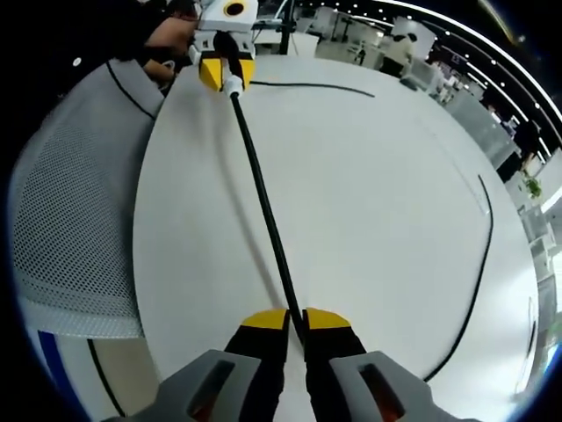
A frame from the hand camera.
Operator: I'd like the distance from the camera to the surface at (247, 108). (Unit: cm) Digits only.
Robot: 25.7
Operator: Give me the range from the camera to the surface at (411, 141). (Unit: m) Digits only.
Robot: 0.295
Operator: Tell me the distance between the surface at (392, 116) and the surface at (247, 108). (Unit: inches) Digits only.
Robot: 13.0
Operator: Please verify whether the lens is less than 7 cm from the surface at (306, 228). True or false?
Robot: false
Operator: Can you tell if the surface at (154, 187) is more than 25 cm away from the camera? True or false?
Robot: false
